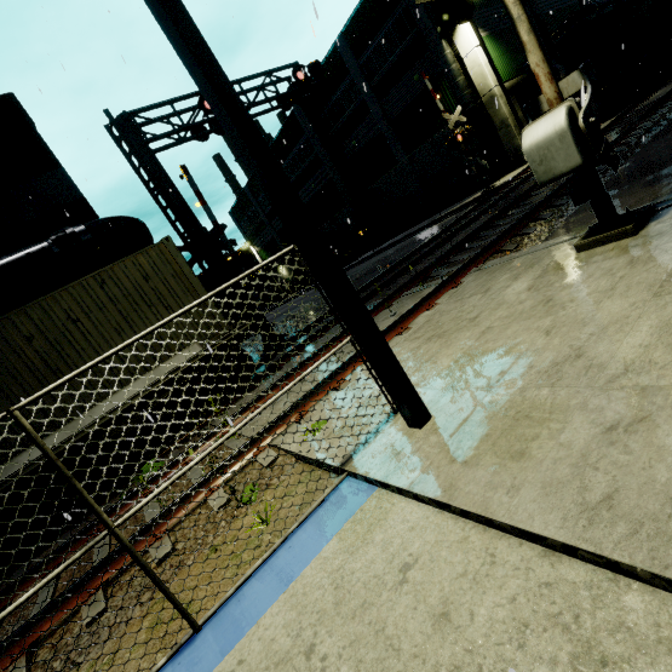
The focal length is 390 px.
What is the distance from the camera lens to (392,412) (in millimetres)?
4014

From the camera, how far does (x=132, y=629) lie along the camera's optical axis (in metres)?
3.45

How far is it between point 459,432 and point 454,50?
2886cm

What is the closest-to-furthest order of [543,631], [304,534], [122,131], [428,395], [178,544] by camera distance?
[543,631] < [304,534] < [428,395] < [178,544] < [122,131]

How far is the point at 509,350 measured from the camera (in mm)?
3906

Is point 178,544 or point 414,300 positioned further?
point 414,300

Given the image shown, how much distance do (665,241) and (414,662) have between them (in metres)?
4.62

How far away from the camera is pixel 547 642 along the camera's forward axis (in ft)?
5.30

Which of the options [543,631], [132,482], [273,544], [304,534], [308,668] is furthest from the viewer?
[132,482]

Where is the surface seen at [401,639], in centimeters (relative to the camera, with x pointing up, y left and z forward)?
(-156, -33, 196)

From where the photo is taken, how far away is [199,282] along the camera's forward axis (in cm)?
928

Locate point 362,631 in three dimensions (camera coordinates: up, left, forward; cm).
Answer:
(-165, -15, 212)

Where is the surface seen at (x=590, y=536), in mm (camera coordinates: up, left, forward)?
(-941, -1185, 1810)

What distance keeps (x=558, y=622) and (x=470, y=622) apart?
0.40m

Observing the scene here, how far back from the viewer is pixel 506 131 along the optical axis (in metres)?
24.7

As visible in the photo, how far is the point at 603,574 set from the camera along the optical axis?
5.69 feet

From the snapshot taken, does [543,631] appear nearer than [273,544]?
Yes

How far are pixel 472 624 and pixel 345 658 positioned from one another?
72cm

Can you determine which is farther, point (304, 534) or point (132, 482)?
point (132, 482)

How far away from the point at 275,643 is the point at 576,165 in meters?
5.40

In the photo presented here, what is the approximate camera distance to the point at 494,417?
3049mm

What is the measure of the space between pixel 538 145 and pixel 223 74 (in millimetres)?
3677

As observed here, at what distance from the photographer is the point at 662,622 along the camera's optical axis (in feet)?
4.84
